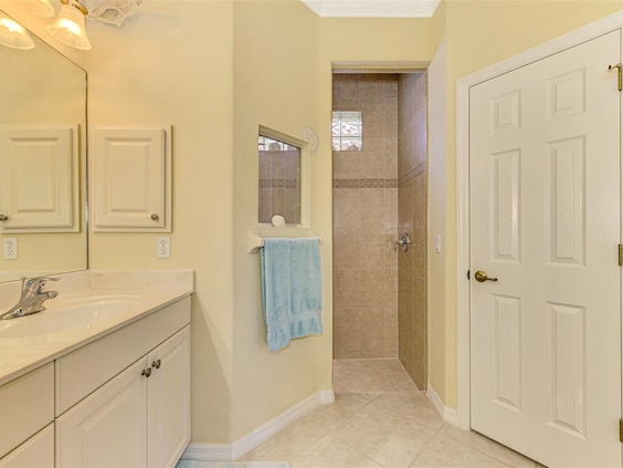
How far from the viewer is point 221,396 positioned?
1.49 metres

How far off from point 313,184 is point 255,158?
1.55 feet

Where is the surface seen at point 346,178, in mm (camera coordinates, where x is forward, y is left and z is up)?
(2806, -346, 556)

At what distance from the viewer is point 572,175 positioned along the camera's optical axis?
135 cm

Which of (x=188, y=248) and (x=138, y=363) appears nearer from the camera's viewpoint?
(x=138, y=363)

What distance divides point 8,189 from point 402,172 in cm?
265

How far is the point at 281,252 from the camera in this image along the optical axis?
163 cm

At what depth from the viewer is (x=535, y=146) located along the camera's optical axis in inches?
57.2

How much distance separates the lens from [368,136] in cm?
281

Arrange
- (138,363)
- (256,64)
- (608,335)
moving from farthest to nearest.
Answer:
1. (256,64)
2. (608,335)
3. (138,363)

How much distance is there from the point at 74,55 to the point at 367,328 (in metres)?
2.94

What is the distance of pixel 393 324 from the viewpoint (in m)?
2.82

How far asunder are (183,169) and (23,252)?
0.79 metres

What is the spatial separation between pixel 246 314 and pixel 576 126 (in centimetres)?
190

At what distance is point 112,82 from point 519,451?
2973 millimetres

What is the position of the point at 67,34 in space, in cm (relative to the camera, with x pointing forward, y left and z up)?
(131, 115, 93)

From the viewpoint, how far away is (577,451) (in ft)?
4.41

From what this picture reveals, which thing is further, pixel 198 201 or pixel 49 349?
pixel 198 201

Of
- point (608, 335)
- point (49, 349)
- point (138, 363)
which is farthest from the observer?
point (608, 335)

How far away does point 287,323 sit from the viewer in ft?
5.55

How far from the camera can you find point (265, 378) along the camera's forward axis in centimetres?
166

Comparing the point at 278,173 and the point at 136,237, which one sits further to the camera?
the point at 278,173

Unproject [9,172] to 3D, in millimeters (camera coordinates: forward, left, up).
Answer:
(1174, 1279, 262)
